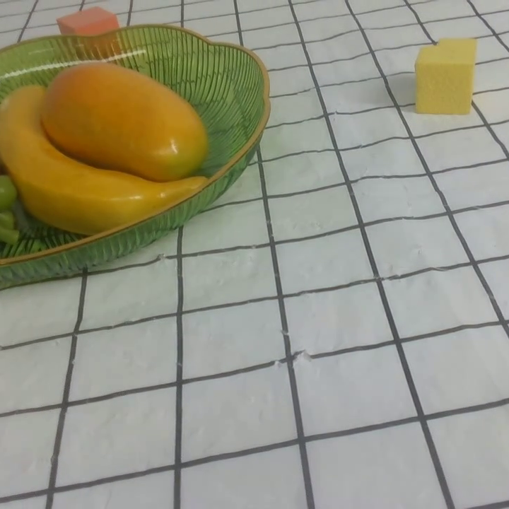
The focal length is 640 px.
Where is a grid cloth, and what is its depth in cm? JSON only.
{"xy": [295, 363], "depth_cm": 27.7}
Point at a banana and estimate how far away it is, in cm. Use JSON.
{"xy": [87, 200], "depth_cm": 32.9}
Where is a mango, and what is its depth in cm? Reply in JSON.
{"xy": [121, 122], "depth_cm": 35.2}
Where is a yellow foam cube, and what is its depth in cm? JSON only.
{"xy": [445, 61], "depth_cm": 39.9}
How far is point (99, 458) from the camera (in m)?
0.250
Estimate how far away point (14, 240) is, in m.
0.339
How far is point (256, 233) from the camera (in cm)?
34.6
